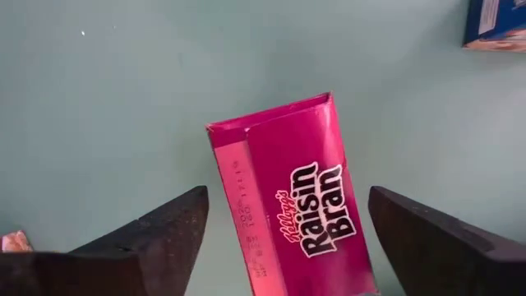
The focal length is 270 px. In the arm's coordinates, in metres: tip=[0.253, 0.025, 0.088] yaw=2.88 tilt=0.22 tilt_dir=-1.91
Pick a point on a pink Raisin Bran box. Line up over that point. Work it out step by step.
Pink Raisin Bran box: pixel (292, 206)
Where the gripper would land: (289, 197)
Gap right in the image ~ -0.001 m
Gap up in the image ~ 0.005 m (measured parallel to the ground, though from here the point appears below the landing spot)
Image right, in the arm's axes = (cos(yaw), sin(yaw)) = (cos(2.88), sin(2.88)) = (-0.966, 0.259)
Image up, in the arm's axes = (-sin(yaw), cos(yaw)) = (-0.259, -0.966)
Move = gap right * image right + gap up * image up = -0.001 * (-0.966, 0.259) + 0.005 * (-0.259, -0.966) = (0.000, -0.005) m
Target = tip + move = (0.253, 0.025) + (0.000, -0.005) = (0.253, 0.020) m
Length of the move = sqrt(0.000**2 + (-0.005)**2) = 0.005 m
Lined up already (within 0.02 m)? 0.005 < 0.02, so yes
